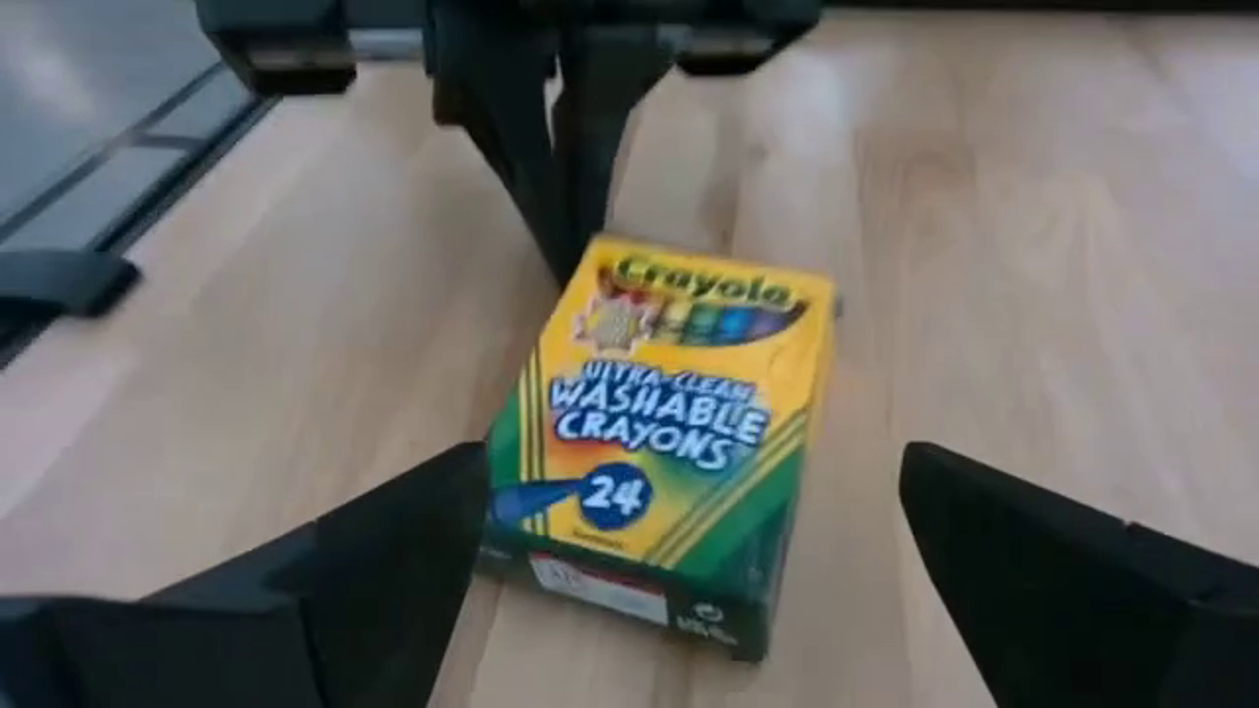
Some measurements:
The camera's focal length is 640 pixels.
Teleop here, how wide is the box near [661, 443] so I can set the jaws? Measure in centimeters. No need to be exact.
roughly 7 cm
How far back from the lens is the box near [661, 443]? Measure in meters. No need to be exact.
It's 0.15 m away.
